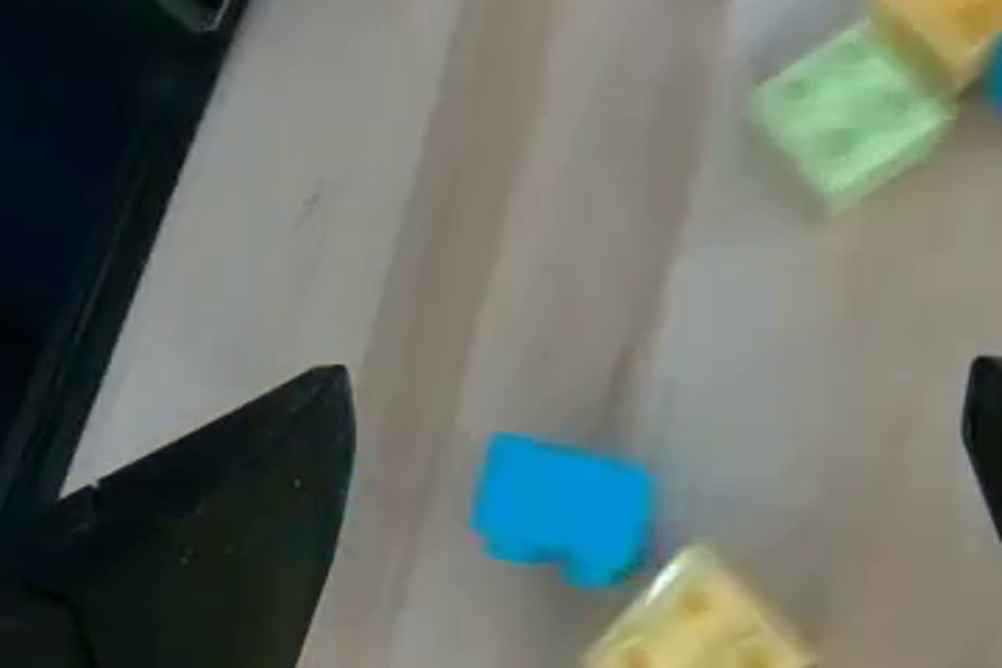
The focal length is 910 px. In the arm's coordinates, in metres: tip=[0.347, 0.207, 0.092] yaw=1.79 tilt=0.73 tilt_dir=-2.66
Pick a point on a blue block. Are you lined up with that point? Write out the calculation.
Blue block: at (560, 510)
Going straight down, the gripper lands at: (749, 493)
Error right in the picture ≈ -0.034 m
Error up in the picture ≈ -0.006 m
Picture right, in the arm's axes = (cos(yaw), sin(yaw)) = (cos(1.79), sin(1.79)) = (-0.217, 0.976)
Picture up, in the arm's axes = (-sin(yaw), cos(yaw)) = (-0.976, -0.217)
Move = error right × picture right + error up × picture up = -0.034 × (-0.217, 0.976) + (-0.006) × (-0.976, -0.217) = (0.013, -0.032) m
Goal = tip + move = (0.347, 0.207) + (0.013, -0.032) = (0.360, 0.175) m
Length of the move = √(0.013² + (-0.032)²) = 0.035 m
Lined up (within 0.02 m)? 0.035 ≥ 0.02, so no
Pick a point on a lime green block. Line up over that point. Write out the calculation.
Lime green block: at (853, 112)
Going straight down, the gripper lands at: (749, 493)
Error right in the picture ≈ 0.029 m
Error up in the picture ≈ 0.081 m
Picture right, in the arm's axes = (cos(yaw), sin(yaw)) = (cos(1.79), sin(1.79)) = (-0.217, 0.976)
Picture up, in the arm's axes = (-sin(yaw), cos(yaw)) = (-0.976, -0.217)
Move = error right × picture right + error up × picture up = 0.029 × (-0.217, 0.976) + 0.081 × (-0.976, -0.217) = (-0.085, 0.011) m
Goal = tip + move = (0.347, 0.207) + (-0.085, 0.011) = (0.262, 0.218) m
Length of the move = √((-0.085)² + 0.011²) = 0.086 m
Lined up before moving (within 0.02 m)? 0.086 ≥ 0.02, so no
